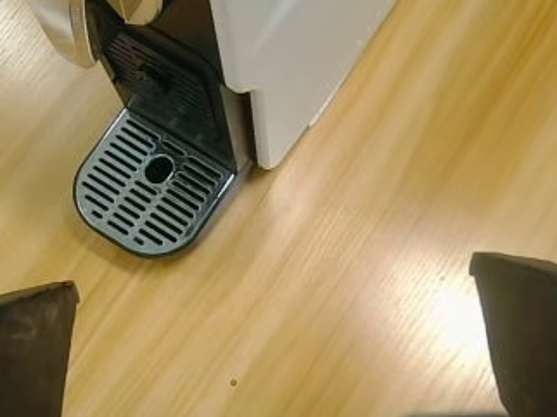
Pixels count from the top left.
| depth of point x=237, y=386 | 30 cm |
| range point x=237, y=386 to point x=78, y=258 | 13 cm |
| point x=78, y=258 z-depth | 33 cm |
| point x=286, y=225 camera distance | 34 cm |
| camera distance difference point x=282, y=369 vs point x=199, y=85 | 5 cm |
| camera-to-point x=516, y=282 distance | 11 cm |
